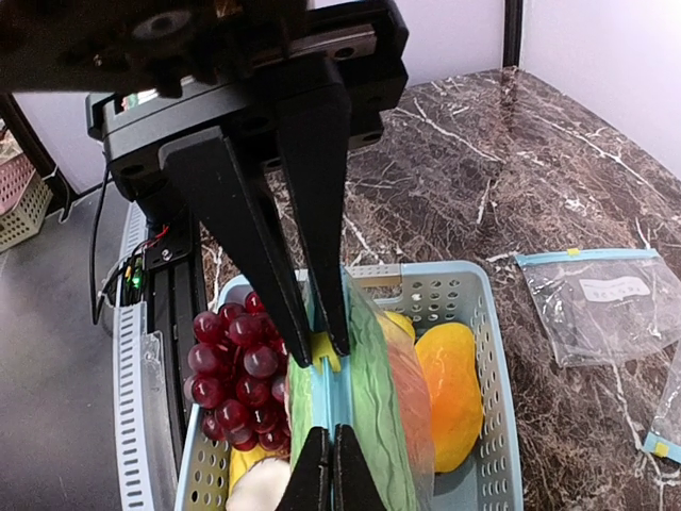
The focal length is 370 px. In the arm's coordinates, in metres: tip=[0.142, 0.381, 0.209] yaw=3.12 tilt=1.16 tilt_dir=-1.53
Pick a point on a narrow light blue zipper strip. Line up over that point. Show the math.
Narrow light blue zipper strip: at (594, 254)
Going straight down, the gripper lands at: (370, 488)
Gap right in the image ≈ 0.268 m
Gap up in the image ≈ 0.197 m
Image right, in the arm's axes = (cos(yaw), sin(yaw)) = (cos(3.12), sin(3.12)) = (-1.000, 0.022)
Image up, in the arm's axes = (-sin(yaw), cos(yaw)) = (-0.022, -1.000)
Move = gap right × image right + gap up × image up = 0.268 × (-1.000, 0.022) + 0.197 × (-0.022, -1.000) = (-0.272, -0.191) m
Target = tip + move = (0.142, 0.381) + (-0.272, -0.191) = (-0.130, 0.190) m
Distance to move = √((-0.272)² + (-0.191)²) = 0.332 m
Already lined up (within 0.02 m)? 0.332 ≥ 0.02, so no
